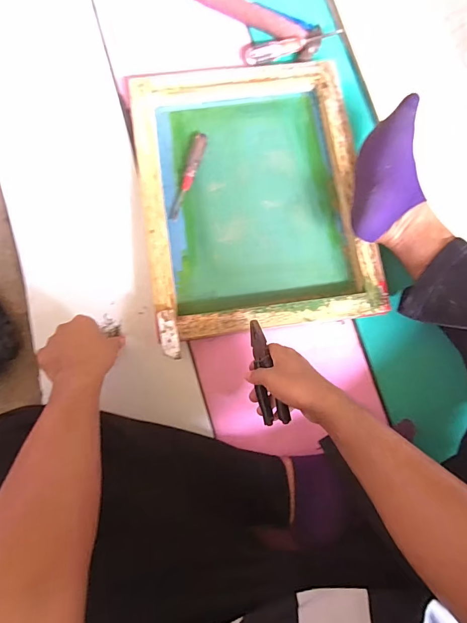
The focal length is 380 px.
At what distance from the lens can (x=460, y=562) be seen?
330mm

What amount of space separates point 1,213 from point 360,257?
1.991ft

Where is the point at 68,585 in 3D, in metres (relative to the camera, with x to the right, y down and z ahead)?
(-0.131, 0.217, 0.304)

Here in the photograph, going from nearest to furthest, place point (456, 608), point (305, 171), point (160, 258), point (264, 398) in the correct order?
point (456, 608) → point (264, 398) → point (160, 258) → point (305, 171)

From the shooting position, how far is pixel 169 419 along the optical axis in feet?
1.995

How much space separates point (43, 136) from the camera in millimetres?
679

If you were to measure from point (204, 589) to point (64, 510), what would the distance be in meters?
0.221

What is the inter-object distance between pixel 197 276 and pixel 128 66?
0.419 m

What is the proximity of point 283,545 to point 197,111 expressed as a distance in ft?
2.275

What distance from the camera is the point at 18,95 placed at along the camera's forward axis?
68.1 cm

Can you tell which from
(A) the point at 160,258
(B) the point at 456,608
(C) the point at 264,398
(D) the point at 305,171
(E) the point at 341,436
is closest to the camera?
(B) the point at 456,608

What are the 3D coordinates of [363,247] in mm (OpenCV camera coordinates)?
(214, -106, 633)

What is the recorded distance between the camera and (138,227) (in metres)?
0.654

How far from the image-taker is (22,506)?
0.330 meters

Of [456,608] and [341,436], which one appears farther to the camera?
[341,436]

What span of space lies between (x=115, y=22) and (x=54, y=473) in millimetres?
769

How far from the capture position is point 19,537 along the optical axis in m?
0.310

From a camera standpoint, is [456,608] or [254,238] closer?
[456,608]

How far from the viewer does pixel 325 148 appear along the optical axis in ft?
2.254

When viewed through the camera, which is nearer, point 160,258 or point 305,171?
point 160,258

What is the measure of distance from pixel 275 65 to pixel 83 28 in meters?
0.359

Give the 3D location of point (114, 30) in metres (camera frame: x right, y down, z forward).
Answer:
(-0.219, -0.515, 0.705)

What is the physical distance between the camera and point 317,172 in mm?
676
